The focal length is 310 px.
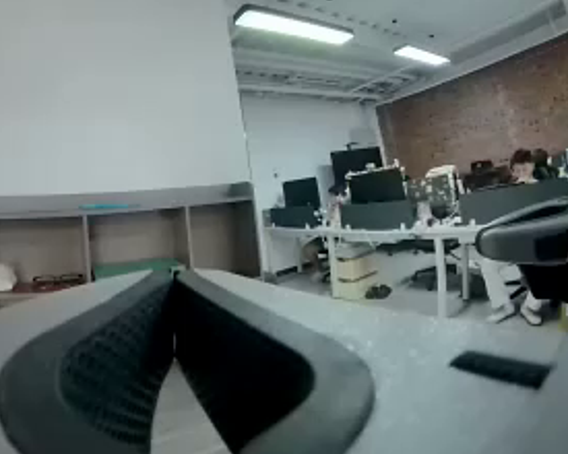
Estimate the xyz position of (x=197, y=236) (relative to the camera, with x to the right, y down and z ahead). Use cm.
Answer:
(-29.5, 4.1, 109.0)

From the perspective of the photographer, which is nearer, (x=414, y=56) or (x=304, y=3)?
(x=304, y=3)

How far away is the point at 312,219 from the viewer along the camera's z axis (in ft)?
11.975

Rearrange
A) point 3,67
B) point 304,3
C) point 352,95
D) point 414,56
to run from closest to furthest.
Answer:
point 3,67 → point 304,3 → point 414,56 → point 352,95

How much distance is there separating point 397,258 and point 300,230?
76.87 inches

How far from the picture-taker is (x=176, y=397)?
0.864 metres

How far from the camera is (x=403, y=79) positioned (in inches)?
204.56

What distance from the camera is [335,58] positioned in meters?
3.853

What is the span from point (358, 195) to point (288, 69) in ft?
5.718

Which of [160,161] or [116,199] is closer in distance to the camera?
[116,199]

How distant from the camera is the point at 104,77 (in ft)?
2.713

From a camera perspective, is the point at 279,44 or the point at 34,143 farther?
the point at 279,44

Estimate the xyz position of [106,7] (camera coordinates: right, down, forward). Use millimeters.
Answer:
(-601, -779, 796)

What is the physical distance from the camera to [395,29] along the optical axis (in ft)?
11.209

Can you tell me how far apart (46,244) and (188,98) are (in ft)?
2.360

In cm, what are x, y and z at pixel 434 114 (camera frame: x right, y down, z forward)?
(268.1, -173.7, 530.3)

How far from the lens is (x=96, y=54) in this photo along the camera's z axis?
0.797 metres

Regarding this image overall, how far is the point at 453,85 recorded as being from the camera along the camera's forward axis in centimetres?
496.4

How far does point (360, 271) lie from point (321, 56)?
8.375 feet

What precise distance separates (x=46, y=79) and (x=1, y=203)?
1.405ft

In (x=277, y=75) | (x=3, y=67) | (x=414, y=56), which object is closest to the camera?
(x=3, y=67)

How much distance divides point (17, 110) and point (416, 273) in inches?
161.55

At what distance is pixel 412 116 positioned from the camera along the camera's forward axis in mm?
5568
